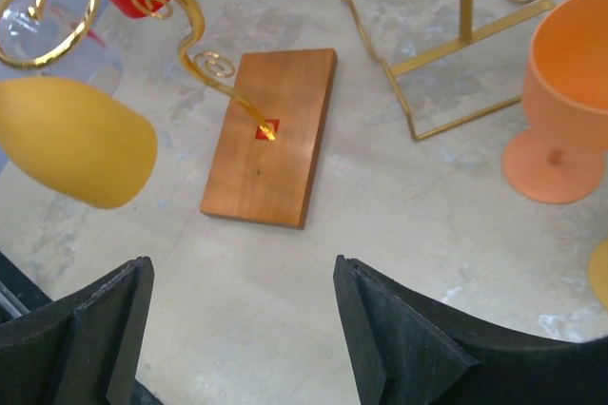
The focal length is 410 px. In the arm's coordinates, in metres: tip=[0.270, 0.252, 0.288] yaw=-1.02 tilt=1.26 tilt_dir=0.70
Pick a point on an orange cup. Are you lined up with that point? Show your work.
Orange cup: at (584, 77)
Where the gripper would land, going straight down: (371, 319)
Error right in the picture ≈ 0.174 m
Error up in the picture ≈ 0.137 m
Picture right, in the arm's axes = (cos(yaw), sin(yaw)) = (cos(-1.02), sin(-1.02)) = (0.523, -0.852)
Picture up, in the arm's axes = (-sin(yaw), cos(yaw)) = (0.852, 0.523)
Move = error right * picture right + error up * picture up = 0.174 * (0.523, -0.852) + 0.137 * (0.852, 0.523) = (0.208, -0.077) m
Goal = tip + move = (0.270, 0.252) + (0.208, -0.077) = (0.478, 0.175) m
Length of the move = sqrt(0.208^2 + (-0.077)^2) = 0.222 m
Lined up (within 0.02 m)? 0.222 >= 0.02, so no
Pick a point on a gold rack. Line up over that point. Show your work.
Gold rack: at (539, 3)
Where the gripper would land, going straight down: (371, 319)
Error right in the picture ≈ 0.187 m
Error up in the picture ≈ 0.257 m
Picture right, in the arm's axes = (cos(yaw), sin(yaw)) = (cos(-1.02), sin(-1.02)) = (0.523, -0.852)
Picture up, in the arm's axes = (-sin(yaw), cos(yaw)) = (0.852, 0.523)
Move = error right * picture right + error up * picture up = 0.187 * (0.523, -0.852) + 0.257 * (0.852, 0.523) = (0.317, -0.025) m
Goal = tip + move = (0.270, 0.252) + (0.317, -0.025) = (0.587, 0.227) m
Length of the move = sqrt(0.317^2 + (-0.025)^2) = 0.318 m
Lined up to begin with (within 0.02 m)? 0.318 >= 0.02, so no
